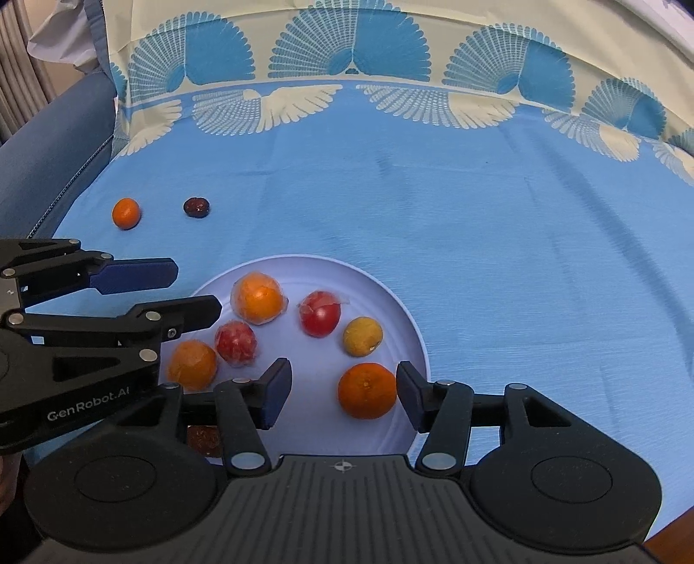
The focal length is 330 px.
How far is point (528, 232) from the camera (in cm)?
28.5
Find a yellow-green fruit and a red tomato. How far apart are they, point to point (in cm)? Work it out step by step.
Yellow-green fruit: pixel (363, 336), depth ≈ 21.3 cm
Red tomato: pixel (320, 319), depth ≈ 22.4 cm
Gap in the image plane ≈ 3.1 cm
Depth gap = 22.4 − 21.3 = 1.1 cm
Distance = √(gap in the image plane² + depth gap²) = √(3.1² + 1.1²) = 3.3 cm
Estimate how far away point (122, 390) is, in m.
0.086
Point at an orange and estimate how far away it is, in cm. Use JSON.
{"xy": [368, 391], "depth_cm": 18.4}
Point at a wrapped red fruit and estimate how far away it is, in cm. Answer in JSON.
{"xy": [237, 343], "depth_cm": 21.5}
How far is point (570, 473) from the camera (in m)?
0.044
